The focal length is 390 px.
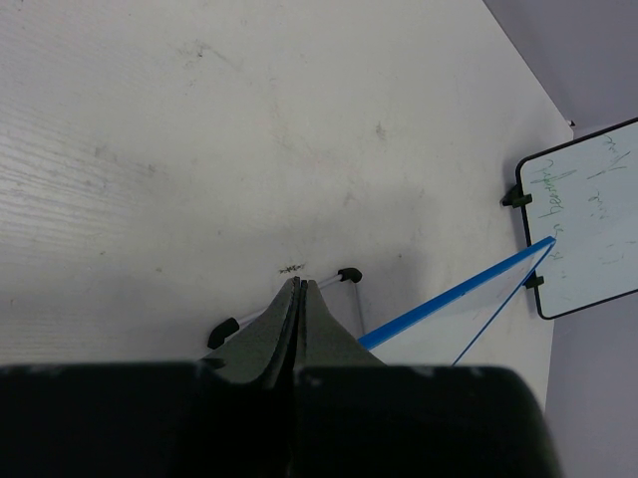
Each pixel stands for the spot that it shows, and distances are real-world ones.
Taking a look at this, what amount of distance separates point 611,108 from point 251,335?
3.107ft

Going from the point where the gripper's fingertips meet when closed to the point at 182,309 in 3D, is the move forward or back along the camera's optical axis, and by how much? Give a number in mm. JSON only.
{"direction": "forward", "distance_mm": 109}

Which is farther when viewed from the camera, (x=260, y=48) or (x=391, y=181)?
(x=391, y=181)

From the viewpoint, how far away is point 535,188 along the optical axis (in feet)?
1.900

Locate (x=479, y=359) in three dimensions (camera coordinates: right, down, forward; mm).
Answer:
(235, 168, 562)

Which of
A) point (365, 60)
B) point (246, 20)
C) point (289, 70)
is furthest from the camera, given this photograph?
point (365, 60)

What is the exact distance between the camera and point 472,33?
20.08 inches

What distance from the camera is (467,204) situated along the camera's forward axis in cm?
51.7

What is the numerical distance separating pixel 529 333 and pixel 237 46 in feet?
2.222

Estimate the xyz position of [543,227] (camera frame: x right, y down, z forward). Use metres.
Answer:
(0.353, -0.025, 0.605)

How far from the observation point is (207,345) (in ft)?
0.889

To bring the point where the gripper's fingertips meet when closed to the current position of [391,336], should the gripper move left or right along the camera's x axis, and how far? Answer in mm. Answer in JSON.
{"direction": "right", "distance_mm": 39}

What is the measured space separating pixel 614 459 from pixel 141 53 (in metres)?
0.963

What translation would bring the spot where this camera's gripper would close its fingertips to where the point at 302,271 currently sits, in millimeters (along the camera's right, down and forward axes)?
(-7, 6, 178)

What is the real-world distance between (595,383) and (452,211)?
1.831ft

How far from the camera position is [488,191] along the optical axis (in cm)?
56.2

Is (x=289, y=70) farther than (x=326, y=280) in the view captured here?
No

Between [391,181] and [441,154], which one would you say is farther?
[441,154]

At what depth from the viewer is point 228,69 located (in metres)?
0.274

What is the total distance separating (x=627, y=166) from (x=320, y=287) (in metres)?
0.535

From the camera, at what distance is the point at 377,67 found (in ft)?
1.255

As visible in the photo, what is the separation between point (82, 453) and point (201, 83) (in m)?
0.269

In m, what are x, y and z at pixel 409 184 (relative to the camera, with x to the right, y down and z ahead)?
(0.100, -0.064, 0.426)

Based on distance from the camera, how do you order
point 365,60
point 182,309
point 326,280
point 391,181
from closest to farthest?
point 182,309 < point 326,280 < point 365,60 < point 391,181

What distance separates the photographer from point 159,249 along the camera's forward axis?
0.247 metres

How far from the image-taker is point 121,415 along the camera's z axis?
30mm

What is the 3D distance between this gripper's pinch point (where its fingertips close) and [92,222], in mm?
144
